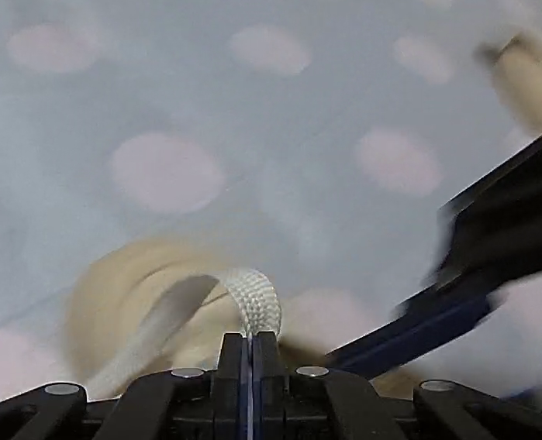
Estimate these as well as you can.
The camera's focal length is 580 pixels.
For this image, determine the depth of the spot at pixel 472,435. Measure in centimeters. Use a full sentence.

Seen from the camera, the spot at pixel 472,435 lies at a depth of 8.1 centimeters.

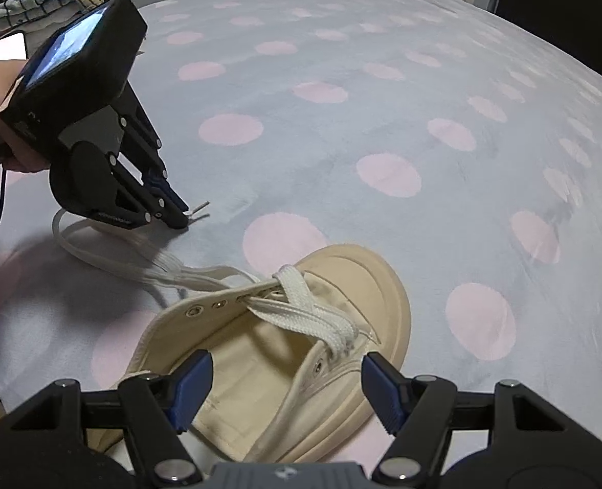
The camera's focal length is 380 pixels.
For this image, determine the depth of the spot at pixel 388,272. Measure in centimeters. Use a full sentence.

Seen from the camera, the spot at pixel 388,272 lies at a depth of 25.2 centimeters.

